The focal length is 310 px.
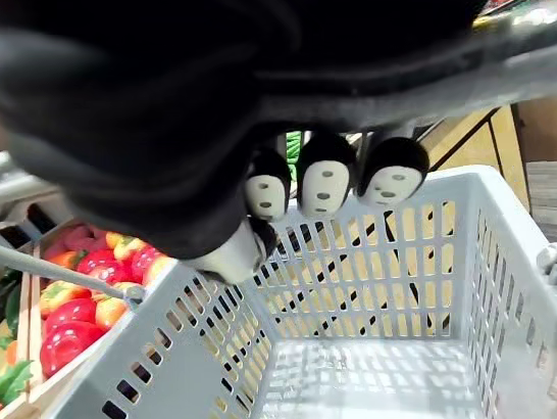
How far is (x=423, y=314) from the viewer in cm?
31.7

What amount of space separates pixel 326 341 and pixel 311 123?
1.146 ft

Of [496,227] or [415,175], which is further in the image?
[496,227]

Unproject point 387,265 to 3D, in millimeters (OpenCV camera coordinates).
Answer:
(106, 55, 306)

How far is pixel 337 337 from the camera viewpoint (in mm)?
363

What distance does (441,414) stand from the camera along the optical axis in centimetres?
27.4

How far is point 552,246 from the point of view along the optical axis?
0.14 metres

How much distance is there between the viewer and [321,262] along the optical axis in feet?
1.05

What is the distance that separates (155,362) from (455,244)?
0.27 meters

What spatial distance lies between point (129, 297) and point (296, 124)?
0.726ft

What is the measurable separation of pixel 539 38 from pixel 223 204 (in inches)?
2.52

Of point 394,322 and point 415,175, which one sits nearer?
point 415,175

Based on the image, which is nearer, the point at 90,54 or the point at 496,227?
the point at 90,54

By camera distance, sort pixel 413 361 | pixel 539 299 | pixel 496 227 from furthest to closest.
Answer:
pixel 413 361
pixel 496 227
pixel 539 299

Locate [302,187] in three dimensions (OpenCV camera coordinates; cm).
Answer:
(0.7, -0.7, 9.7)

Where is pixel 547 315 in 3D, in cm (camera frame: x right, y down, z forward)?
(11.0, 4.4, 12.9)

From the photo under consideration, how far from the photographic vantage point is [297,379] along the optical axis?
13.40 inches

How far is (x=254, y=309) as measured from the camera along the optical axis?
0.35 meters

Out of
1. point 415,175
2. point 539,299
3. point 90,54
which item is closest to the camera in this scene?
point 90,54

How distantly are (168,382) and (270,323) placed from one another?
15.9 cm

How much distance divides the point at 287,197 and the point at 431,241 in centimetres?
23.1

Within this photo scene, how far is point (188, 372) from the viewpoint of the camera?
0.828ft

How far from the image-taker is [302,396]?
32.5cm
